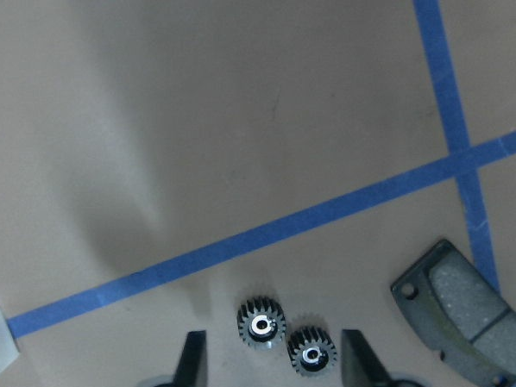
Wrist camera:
The gripper's remaining advance to be level with the small black toothed gear at [261, 321] is 21 millimetres.
Before approaching the small black toothed gear at [261, 321], the arm must first move 4 millimetres left and 4 millimetres up.
